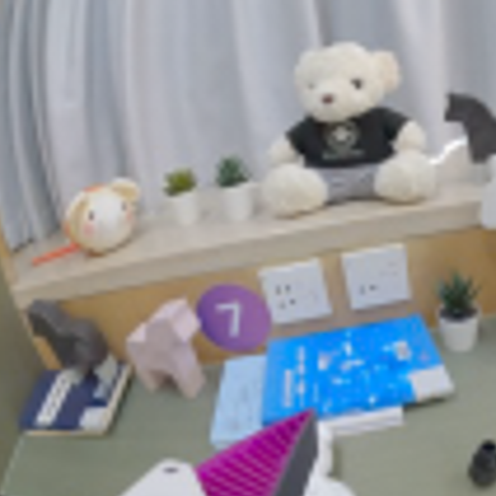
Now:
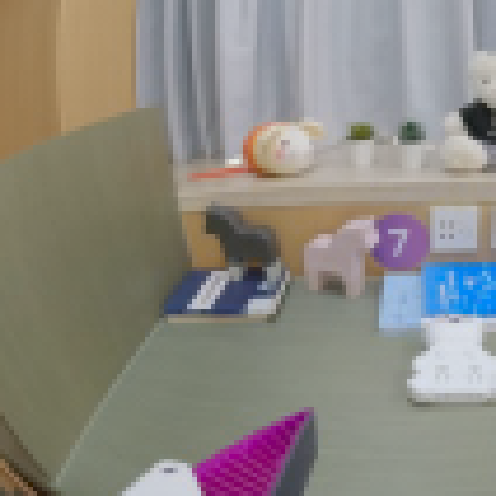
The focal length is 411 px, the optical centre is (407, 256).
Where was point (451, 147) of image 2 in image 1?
[275, 185]
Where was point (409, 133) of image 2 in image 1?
[228, 175]
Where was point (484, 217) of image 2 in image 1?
[331, 271]
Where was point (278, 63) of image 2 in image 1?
[111, 111]
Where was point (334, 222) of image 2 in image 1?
[152, 306]
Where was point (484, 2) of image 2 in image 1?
out of view
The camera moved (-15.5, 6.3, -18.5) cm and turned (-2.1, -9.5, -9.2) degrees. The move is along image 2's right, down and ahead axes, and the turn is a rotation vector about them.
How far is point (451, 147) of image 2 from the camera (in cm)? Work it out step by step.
In image 1: (275, 185)
Lens distortion: too large to triangulate
Estimated depth: about 75.0 cm
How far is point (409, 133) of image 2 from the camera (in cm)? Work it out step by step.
In image 1: (228, 175)
Lens distortion: too large to triangulate
Estimated depth: about 79.2 cm
